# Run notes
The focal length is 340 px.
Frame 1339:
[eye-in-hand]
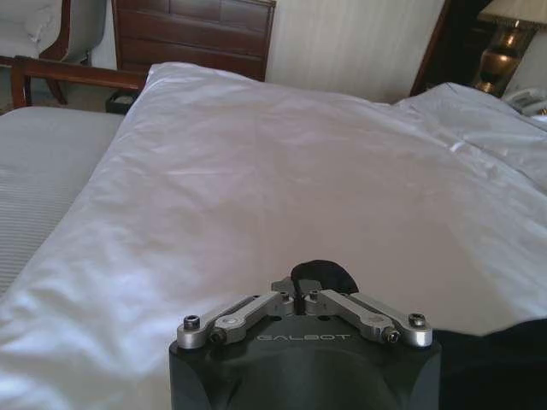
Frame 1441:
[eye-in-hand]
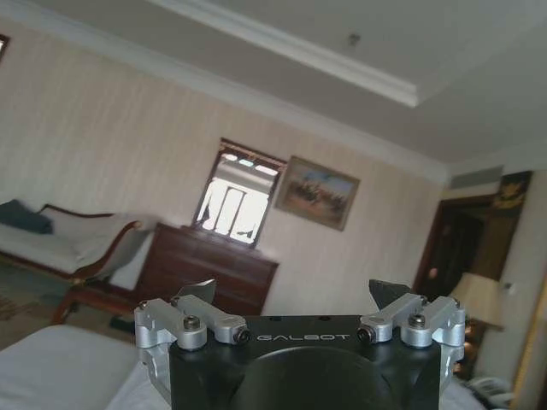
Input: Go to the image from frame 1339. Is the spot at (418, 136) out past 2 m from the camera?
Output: No.
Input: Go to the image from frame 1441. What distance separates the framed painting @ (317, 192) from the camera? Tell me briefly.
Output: About 3.530 m.
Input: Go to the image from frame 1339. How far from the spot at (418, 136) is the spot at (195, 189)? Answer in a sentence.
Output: It comes to 0.772 m.
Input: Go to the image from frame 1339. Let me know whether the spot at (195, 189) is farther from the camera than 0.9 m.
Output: No.
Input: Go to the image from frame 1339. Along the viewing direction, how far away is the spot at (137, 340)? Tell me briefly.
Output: Approximately 0.334 m.
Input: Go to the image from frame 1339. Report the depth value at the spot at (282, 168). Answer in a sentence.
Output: It's about 0.691 m away.
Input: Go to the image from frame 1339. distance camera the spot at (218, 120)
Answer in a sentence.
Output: The camera is 0.856 m from the spot at (218, 120).
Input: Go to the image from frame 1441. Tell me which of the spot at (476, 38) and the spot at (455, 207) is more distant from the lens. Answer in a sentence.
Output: The spot at (455, 207) is the more distant one.
